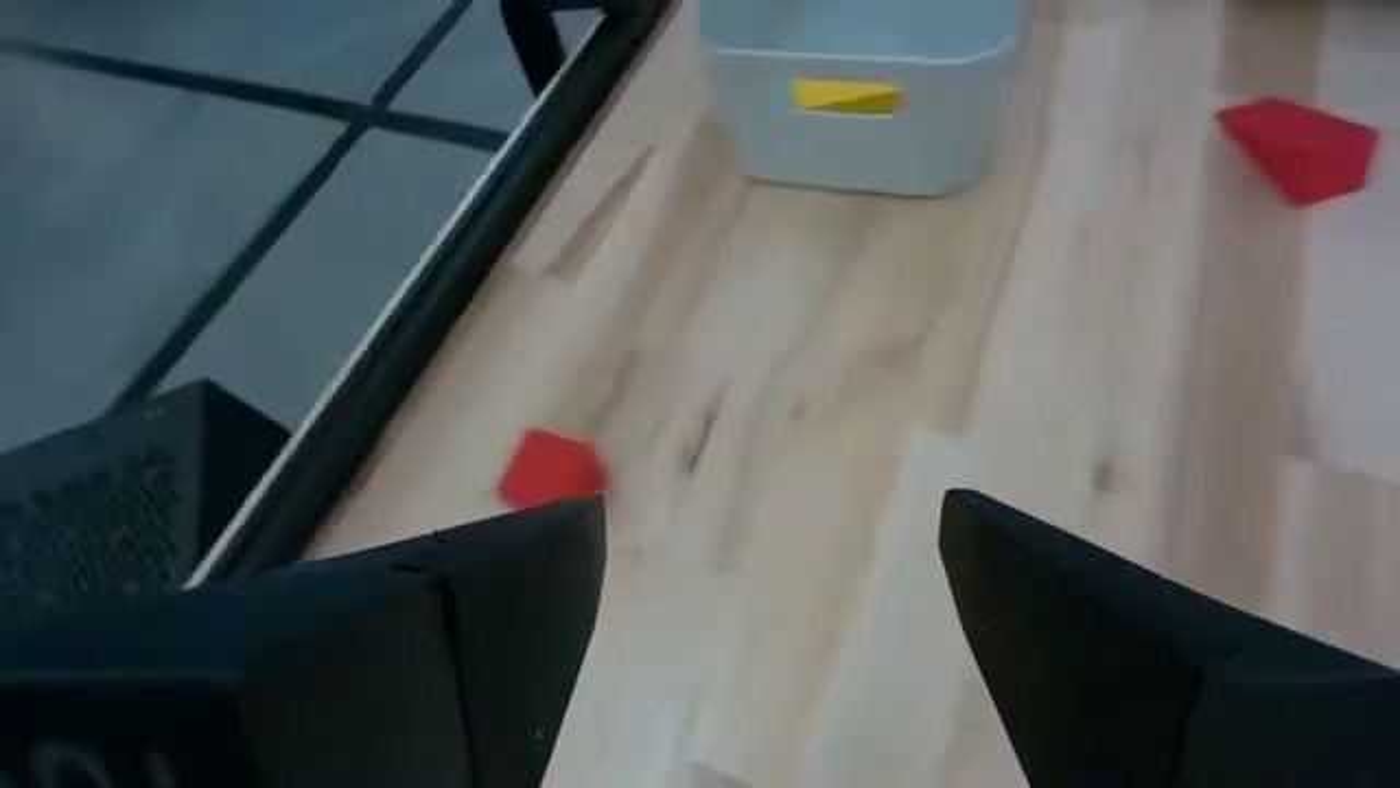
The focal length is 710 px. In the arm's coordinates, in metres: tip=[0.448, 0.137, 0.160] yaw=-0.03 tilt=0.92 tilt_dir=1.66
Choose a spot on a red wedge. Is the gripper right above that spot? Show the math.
Red wedge: pixel (1302, 149)
Going straight down, the gripper lands at: (812, 704)
Offset right in the picture: about 0.236 m
Offset up in the picture: about 0.220 m
Picture right, in the arm's axes = (cos(yaw), sin(yaw)) = (cos(-0.03), sin(-0.03)) = (1.000, -0.030)
Picture up, in the arm's axes = (-sin(yaw), cos(yaw)) = (0.030, 1.000)
Move = offset right * picture right + offset up * picture up = 0.236 * (1.000, -0.030) + 0.220 * (0.030, 1.000) = (0.243, 0.213) m
New position = tip + move = (0.448, 0.137) + (0.243, 0.213) = (0.691, 0.350) m
Length of the move = sqrt(0.243^2 + 0.213^2) = 0.323 m
Lined up (within 0.02 m)? 0.323 >= 0.02, so no
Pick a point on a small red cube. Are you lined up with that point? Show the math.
Small red cube: pixel (550, 467)
Going straight down, the gripper lands at: (812, 704)
Offset right in the picture: about -0.096 m
Offset up in the picture: about 0.085 m
Picture right, in the arm's axes = (cos(yaw), sin(yaw)) = (cos(-0.03), sin(-0.03)) = (1.000, -0.030)
Picture up, in the arm's axes = (-sin(yaw), cos(yaw)) = (0.030, 1.000)
Move = offset right * picture right + offset up * picture up = -0.096 * (1.000, -0.030) + 0.085 * (0.030, 1.000) = (-0.093, 0.088) m
New position = tip + move = (0.448, 0.137) + (-0.093, 0.088) = (0.355, 0.225) m
Length of the move = sqrt((-0.093)^2 + 0.088^2) = 0.128 m
Lined up (within 0.02 m)? 0.128 >= 0.02, so no
